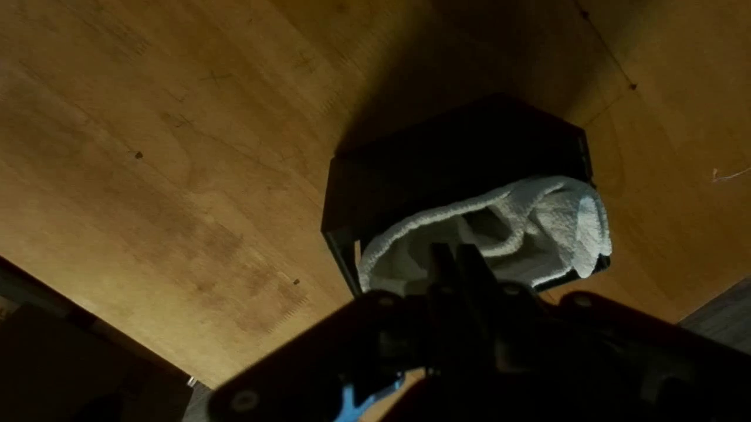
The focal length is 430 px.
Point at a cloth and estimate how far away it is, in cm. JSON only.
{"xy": [512, 230], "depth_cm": 20.2}
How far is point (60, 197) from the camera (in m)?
0.335
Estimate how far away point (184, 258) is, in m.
0.362
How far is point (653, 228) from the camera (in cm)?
37.7
